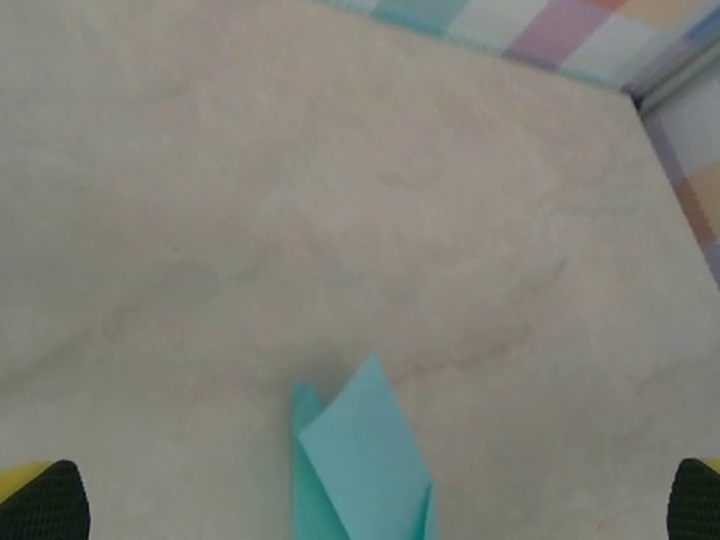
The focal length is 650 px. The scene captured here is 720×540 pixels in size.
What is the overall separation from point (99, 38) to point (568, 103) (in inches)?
19.73

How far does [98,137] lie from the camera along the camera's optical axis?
398 mm

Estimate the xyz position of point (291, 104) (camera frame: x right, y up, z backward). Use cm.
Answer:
(-5.2, 12.7, -49.5)

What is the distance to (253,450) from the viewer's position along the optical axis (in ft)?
1.176

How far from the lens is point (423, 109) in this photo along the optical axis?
577 mm

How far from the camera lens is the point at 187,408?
0.351 metres

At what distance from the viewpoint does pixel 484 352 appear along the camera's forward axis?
1.569ft

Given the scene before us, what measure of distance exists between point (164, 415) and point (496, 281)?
0.931ft

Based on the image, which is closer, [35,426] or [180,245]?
[35,426]

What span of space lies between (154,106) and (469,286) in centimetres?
26.4

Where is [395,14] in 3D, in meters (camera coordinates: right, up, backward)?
(0.035, 0.253, -0.631)

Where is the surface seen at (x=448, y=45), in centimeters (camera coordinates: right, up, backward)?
(9.0, 22.8, -64.7)

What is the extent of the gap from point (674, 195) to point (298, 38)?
482mm

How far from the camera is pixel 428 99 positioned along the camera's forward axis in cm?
58.7

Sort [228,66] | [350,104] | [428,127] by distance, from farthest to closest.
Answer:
[428,127]
[350,104]
[228,66]

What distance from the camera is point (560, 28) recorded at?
2.309ft

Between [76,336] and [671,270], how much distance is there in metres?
0.572

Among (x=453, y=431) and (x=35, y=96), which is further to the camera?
(x=453, y=431)

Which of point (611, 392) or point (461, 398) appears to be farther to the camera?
point (611, 392)

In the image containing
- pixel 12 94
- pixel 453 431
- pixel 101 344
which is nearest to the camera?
pixel 101 344

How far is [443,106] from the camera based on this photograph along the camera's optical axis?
59.5 cm

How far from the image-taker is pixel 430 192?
529 mm

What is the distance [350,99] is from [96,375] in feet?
1.001
